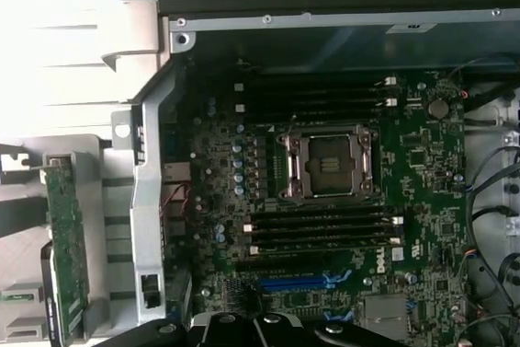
Query: Does the width of the CPU socket exceed 11 cm? (Y/N)
Result: N
Query: From the motherboard near (313, 190) to the CPU socket near (330, 157): what is the 3D move in camera-relative left/right, up/down and forward/back?
Result: Right by 1.7 cm, then up by 3.2 cm, then forward by 0.0 cm
